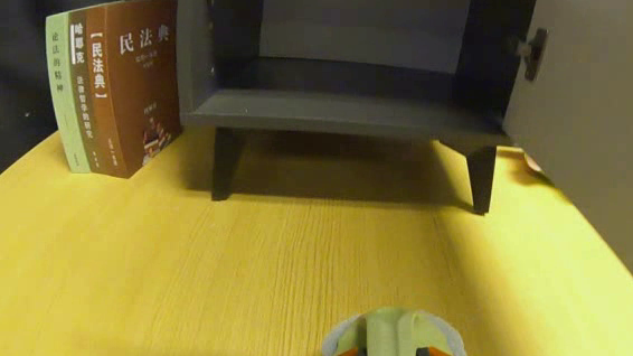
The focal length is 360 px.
Depth of the point at x=157, y=134 from the viewer?
=> I'd say 50.4 centimetres.
In this picture, how far from the camera is the point at x=87, y=168?
=> Somewhere near 46.2 centimetres.
Ranking the point at x=606, y=132 and the point at x=432, y=39 by distance from the camera, which comes out farther?
=> The point at x=432, y=39 is more distant.
Which object has the greater depth, the point at x=282, y=178 or the point at x=273, y=38?
=> Farther: the point at x=273, y=38
Determine whether the point at x=544, y=300 is located at a distance greater than 60 centimetres from the camera. Write 1 for yes and 0 for no.
=> 0
Say how far the point at x=282, y=178 is from the point at x=273, y=38.
=> Just about 27.8 centimetres.
